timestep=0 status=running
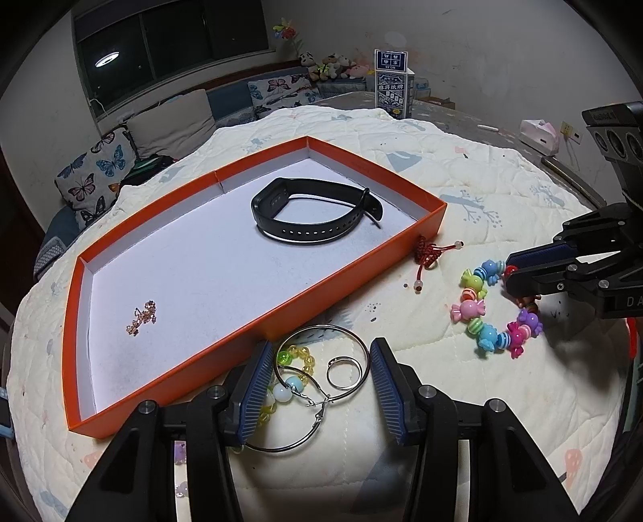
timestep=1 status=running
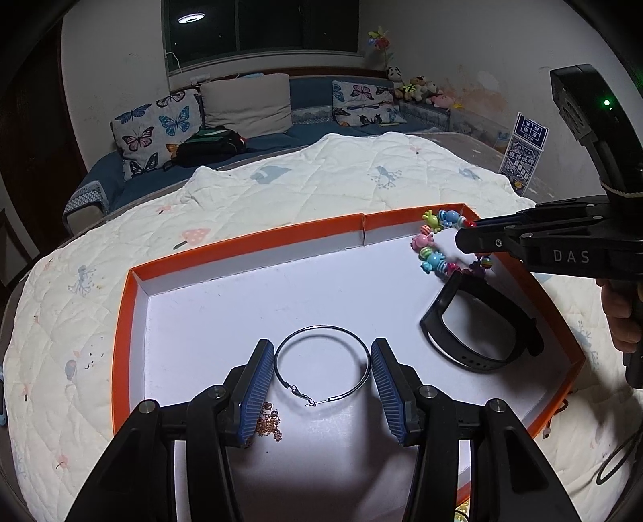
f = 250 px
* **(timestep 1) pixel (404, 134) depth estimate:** 41.1 cm
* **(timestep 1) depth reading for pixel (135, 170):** 107.8 cm
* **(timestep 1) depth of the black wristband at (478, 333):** 14.6 cm
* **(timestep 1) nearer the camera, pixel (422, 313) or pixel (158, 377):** pixel (158, 377)
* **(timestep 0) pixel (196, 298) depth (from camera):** 15.6 cm
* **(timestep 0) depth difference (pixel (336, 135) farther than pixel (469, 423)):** 24.6 cm
